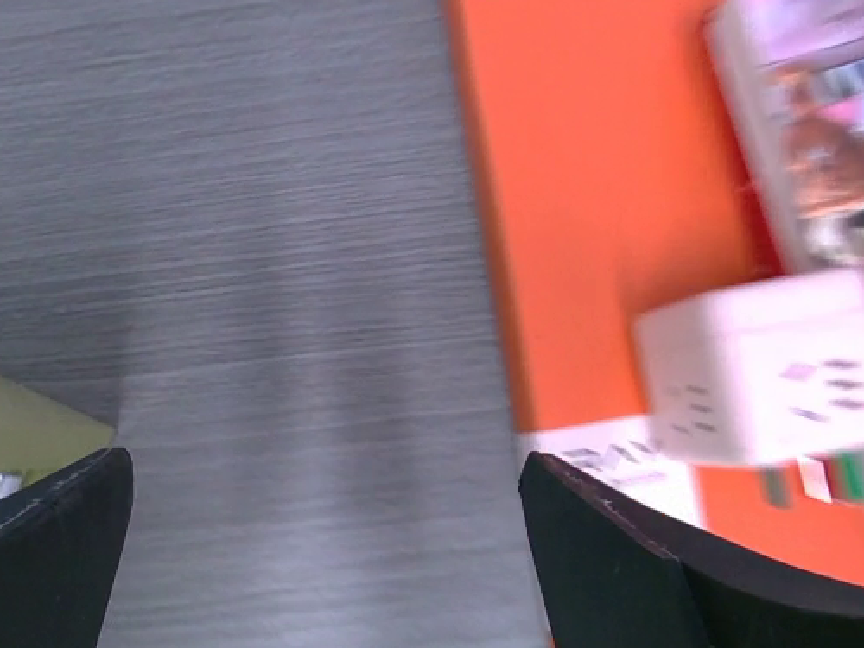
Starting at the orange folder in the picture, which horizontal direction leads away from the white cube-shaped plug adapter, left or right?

left

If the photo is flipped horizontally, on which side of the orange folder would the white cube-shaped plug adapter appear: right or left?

left

